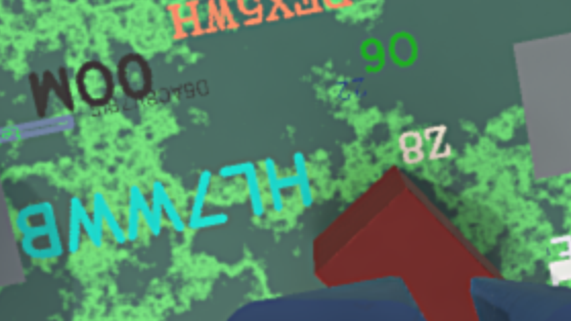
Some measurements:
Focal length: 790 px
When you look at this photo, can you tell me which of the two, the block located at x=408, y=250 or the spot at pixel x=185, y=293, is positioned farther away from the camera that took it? The spot at pixel x=185, y=293 is further away.
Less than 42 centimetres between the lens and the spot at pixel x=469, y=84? yes
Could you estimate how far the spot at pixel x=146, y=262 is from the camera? It's roughly 31.0 centimetres from the lens.
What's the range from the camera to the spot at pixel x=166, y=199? Maybe 30.4 centimetres.
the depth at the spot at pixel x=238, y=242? 30.7 centimetres, roughly.
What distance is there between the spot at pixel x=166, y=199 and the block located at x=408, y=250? Straight line: 9.4 centimetres.
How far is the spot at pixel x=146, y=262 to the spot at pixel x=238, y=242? 3.6 centimetres or so.
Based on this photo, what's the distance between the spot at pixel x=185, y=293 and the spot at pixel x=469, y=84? ~13.4 centimetres
